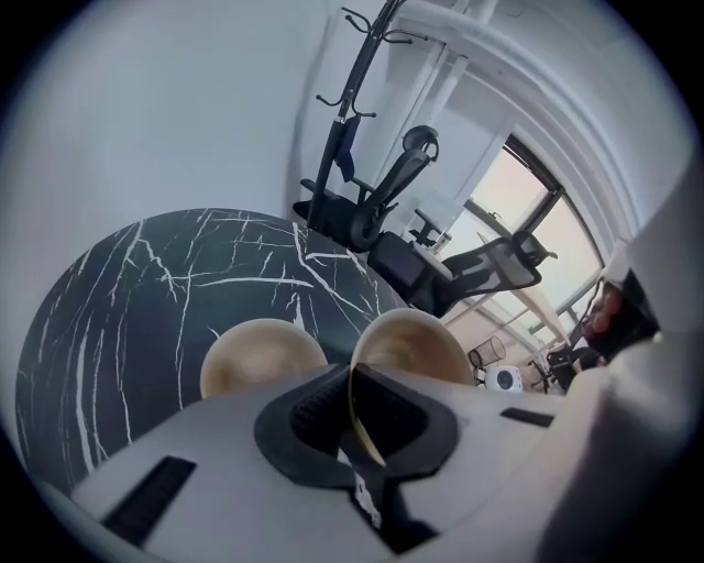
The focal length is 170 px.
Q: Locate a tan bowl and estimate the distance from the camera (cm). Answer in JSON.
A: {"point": [409, 342], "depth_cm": 14.3}
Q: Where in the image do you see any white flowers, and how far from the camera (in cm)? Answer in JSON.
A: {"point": null, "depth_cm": null}
